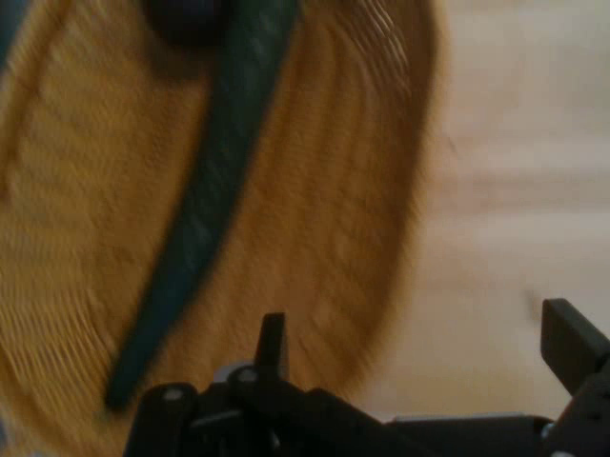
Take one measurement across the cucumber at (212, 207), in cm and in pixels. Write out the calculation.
Actual size ≈ 3.4 cm
Endpoints: (180, 196), (232, 214)
Size in pixels = sqrt((232 - 180)^2 + (214 - 196)^2) = 55 px
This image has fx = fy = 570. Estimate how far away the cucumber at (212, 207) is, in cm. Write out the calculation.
Distance from the camera = focal length * actual size / size in pixels = 570 * 3.4 / 55 = 35.2 cm
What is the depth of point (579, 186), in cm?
36.3
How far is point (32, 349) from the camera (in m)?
0.364
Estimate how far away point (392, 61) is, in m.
0.376
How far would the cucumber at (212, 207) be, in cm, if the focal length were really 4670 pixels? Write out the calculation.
Distance from the camera = focal length * actual size / size in pixels = 4670 * 3.4 / 55 = 288.7 cm
